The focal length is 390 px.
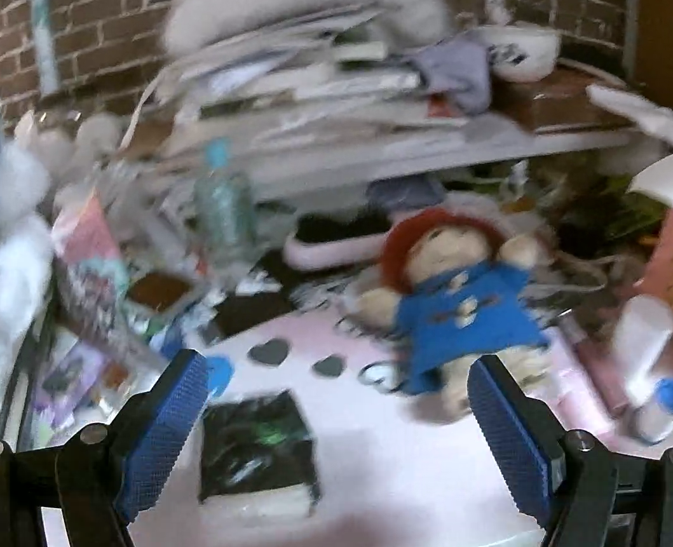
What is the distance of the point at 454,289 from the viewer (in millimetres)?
228

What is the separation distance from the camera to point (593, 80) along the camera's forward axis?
367 millimetres

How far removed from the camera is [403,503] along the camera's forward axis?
0.563 feet

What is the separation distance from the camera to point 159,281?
0.300 metres

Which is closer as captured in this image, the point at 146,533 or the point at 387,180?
the point at 146,533

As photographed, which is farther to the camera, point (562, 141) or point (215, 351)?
point (562, 141)

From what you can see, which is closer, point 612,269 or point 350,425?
point 350,425

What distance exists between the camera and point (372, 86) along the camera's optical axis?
35.0cm

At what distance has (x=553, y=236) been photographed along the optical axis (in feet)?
1.126

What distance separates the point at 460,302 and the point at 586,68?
423mm

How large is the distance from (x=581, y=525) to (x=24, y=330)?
0.282 meters

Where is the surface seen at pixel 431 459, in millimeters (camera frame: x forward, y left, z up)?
(191, -52, -102)

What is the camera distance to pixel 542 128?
1.159ft

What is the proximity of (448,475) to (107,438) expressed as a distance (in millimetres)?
173

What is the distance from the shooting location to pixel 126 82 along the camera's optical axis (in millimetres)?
556

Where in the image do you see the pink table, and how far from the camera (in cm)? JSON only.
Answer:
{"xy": [379, 513], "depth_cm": 16.8}

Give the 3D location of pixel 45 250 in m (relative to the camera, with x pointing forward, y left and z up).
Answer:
(0.224, 0.210, 0.014)

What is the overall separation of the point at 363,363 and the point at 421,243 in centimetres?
8.7
